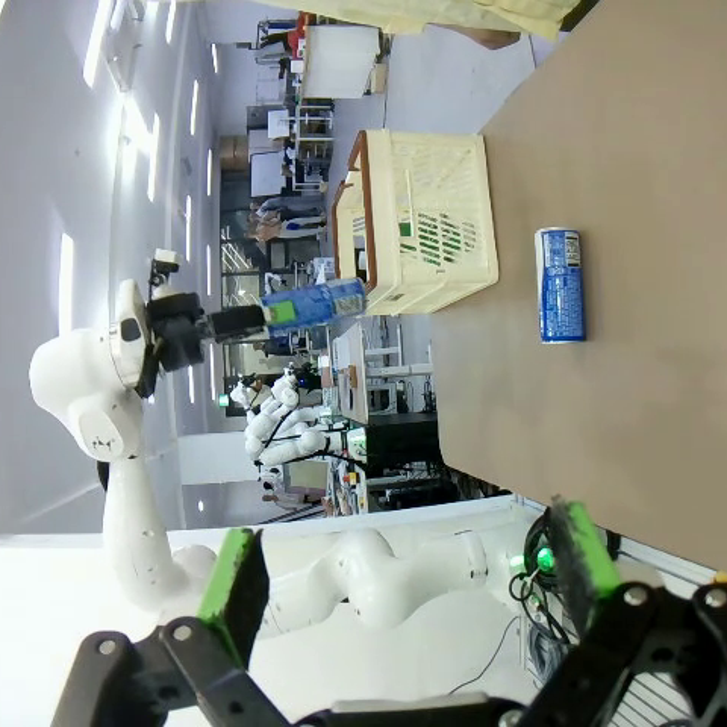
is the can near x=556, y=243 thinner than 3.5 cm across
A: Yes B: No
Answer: B
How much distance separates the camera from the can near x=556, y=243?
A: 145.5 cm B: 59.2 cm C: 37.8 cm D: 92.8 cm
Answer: B
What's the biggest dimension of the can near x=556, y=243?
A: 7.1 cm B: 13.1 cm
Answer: B
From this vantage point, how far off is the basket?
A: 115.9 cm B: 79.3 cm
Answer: B
